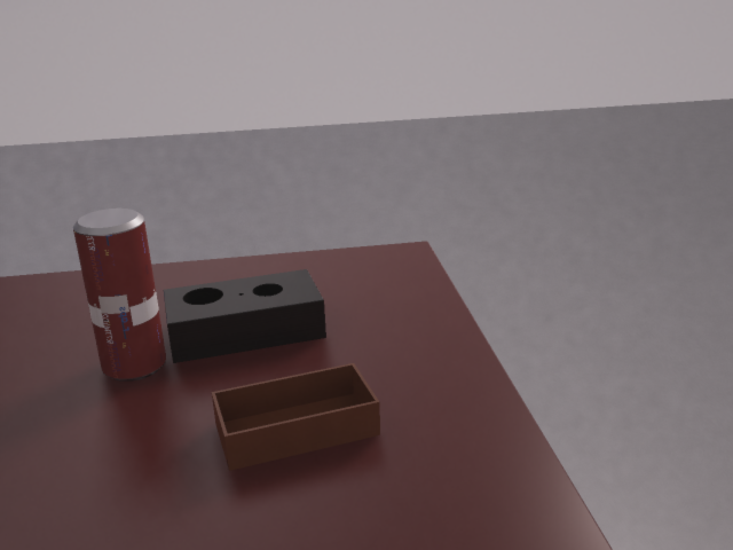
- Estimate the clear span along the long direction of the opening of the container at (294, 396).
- ~4.1 inches
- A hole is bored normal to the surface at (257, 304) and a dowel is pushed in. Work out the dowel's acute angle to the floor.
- ~89 deg
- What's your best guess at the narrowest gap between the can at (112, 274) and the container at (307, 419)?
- ~3.7 inches
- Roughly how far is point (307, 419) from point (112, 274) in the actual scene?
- ~7.6 inches
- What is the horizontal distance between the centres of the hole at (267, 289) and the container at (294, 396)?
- ~6.5 inches
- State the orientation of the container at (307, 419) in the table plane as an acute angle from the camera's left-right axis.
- ~19 deg
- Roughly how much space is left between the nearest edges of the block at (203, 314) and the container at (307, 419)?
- ~3.8 inches
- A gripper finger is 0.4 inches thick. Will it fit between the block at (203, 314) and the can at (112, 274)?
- no
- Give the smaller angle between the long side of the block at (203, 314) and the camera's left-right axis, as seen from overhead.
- ~16 deg
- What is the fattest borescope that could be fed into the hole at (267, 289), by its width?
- ~1.1 inches
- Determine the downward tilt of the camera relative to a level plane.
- ~24 deg
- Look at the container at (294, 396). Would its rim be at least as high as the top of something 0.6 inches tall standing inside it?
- yes
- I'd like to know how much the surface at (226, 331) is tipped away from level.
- ~90 deg
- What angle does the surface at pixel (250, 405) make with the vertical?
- ~0 deg
